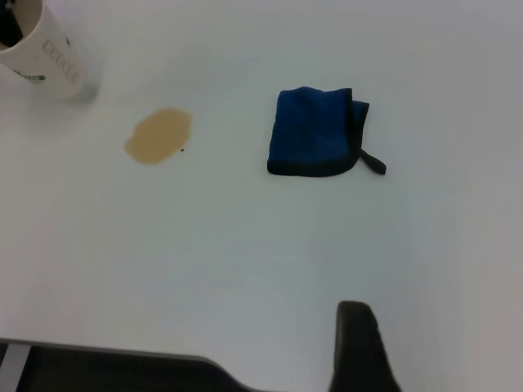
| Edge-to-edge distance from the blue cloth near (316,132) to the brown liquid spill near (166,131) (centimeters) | 10.6 cm |
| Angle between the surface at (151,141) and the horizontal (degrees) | 0° |
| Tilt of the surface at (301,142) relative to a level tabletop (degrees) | 2° |
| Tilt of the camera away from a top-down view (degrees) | 33° |
